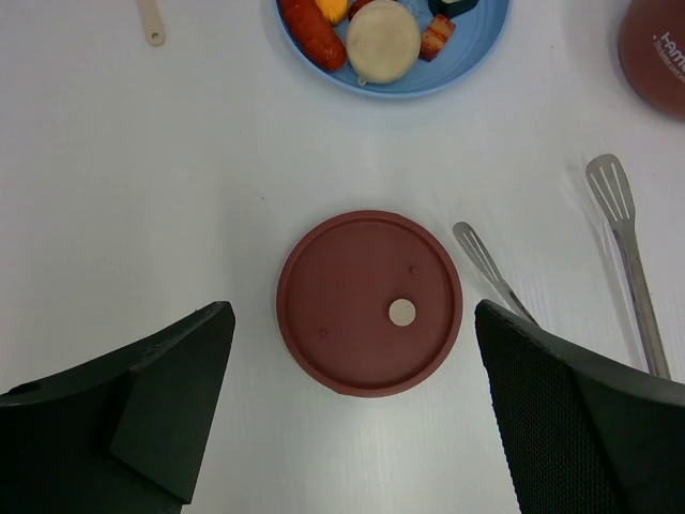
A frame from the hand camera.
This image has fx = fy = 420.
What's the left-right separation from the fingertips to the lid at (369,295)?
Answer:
0.6 inches to the right
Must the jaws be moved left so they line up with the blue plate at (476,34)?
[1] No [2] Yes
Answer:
[1]
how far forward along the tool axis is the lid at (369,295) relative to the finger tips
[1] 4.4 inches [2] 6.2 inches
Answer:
[1]
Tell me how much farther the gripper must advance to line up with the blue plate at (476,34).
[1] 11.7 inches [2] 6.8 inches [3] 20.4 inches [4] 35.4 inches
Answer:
[1]
